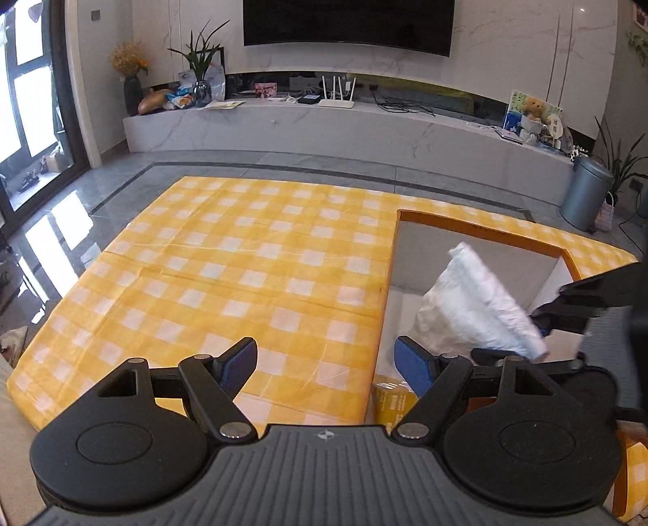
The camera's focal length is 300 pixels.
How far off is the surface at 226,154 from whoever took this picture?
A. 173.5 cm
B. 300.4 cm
A.
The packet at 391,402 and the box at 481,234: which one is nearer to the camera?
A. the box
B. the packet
B.
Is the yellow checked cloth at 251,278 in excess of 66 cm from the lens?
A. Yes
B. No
B.
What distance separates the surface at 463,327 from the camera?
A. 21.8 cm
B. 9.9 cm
A.
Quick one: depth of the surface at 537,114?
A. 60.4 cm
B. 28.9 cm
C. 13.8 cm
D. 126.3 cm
D.
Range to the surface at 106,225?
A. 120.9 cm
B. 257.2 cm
A.
